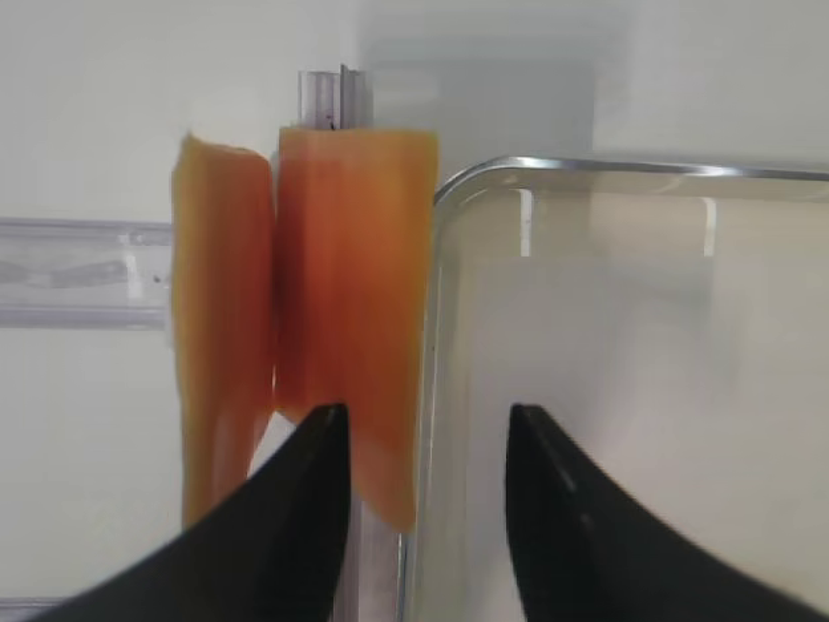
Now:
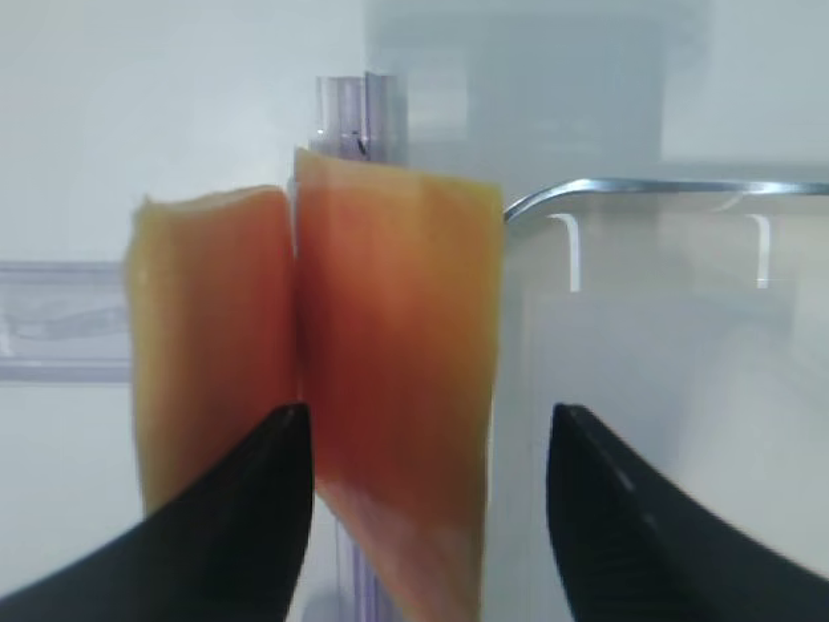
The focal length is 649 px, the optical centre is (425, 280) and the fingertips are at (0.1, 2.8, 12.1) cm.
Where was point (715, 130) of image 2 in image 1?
[640, 128]
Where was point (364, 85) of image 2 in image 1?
[339, 79]
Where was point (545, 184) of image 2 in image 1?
[485, 159]
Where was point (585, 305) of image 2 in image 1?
[521, 268]
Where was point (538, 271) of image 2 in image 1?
[479, 239]
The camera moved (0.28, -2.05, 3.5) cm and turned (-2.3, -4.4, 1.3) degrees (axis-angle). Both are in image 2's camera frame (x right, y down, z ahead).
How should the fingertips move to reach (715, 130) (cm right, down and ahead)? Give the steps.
In image 1: (640, 128)
Lens distortion: small
Without the rotation = (640, 128) rotated by (2.3, 4.4, -1.3) degrees = (696, 90)
Disparity in y = 90 − 130 = -40 px
Pixels from centre = 90 − 280 = -190 px
Depth = (focal length × move down − pixels from centre × move ahead) / disparity = (649 × (-2.05) − (-190) × 3.5) / (-40) = (-1330.45 − (-665)) / (-40) = -665.45 / (-40) = 16.6 cm
Right of the camera = (x − centre x) × depth / focal length = (715 − 425) × 16.6 / 649 = 7.4 cm
Down from the camera = (y − centre y) × depth / focal length = (130 − 280) × 16.6 / 649 = -3.8 cm
Offset = (right, down, depth) − fingertips = (7.4, -3.8, 16.6) − (0.1, 2.8, 12.1) = (7.3, -6.6, 4.5) cm
Between the fingers? no
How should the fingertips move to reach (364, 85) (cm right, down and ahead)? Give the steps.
In image 1: (339, 79)
Lens distortion: small
Without the rotation = (339, 79) rotated by (2.3, 4.4, -1.3) degrees = (384, 53)
Disparity in y = 53 − 85 = -32 px
Pixels from centre = 53 − 280 = -227 px
Depth = (focal length × move down − pixels from centre × move ahead) / disparity = (649 × (-2.05) − (-227) × 3.5) / (-32) = (-1330.45 − (-794.5)) / (-32) = -535.95 / (-32) = 16.7 cm
Right of the camera = (x − centre x) × depth / focal length = (364 − 425) × 16.7 / 649 = -1.6 cm
Down from the camera = (y − centre y) × depth / focal length = (85 − 280) × 16.7 / 649 = -5.0 cm
Offset = (right, down, depth) − fingertips = (-1.6, -5.0, 16.7) − (0.1, 2.8, 12.1) = (-1.7, -7.8, 4.6) cm
Between the fingers? no
